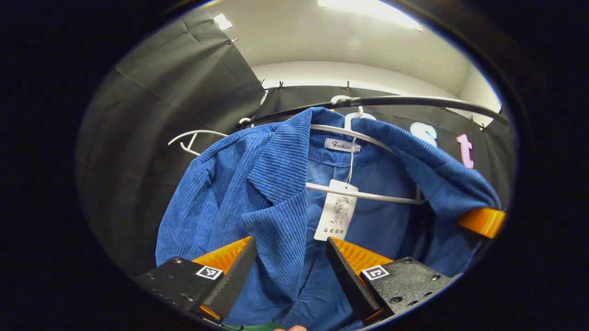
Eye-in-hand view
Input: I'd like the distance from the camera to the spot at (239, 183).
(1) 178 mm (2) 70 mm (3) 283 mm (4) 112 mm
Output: (1) 178 mm
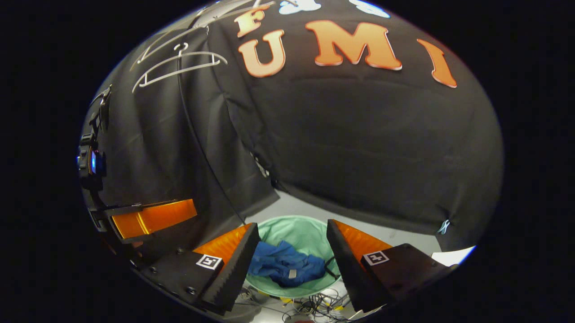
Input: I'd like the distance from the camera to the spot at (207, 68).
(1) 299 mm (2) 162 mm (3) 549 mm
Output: (3) 549 mm
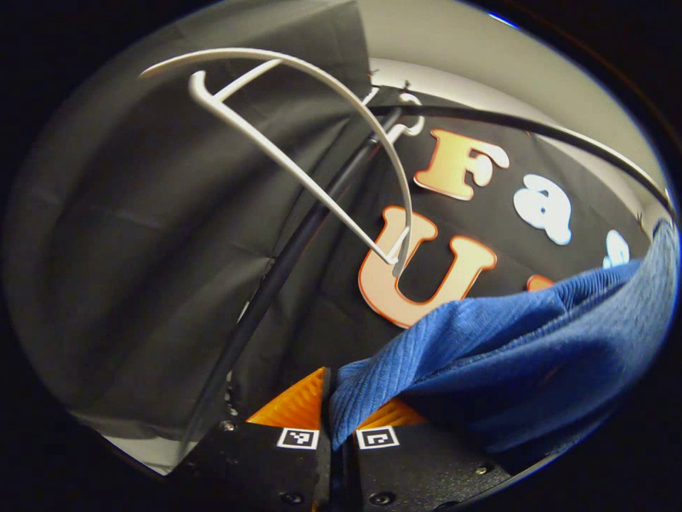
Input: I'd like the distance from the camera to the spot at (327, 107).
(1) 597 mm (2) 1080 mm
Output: (1) 597 mm
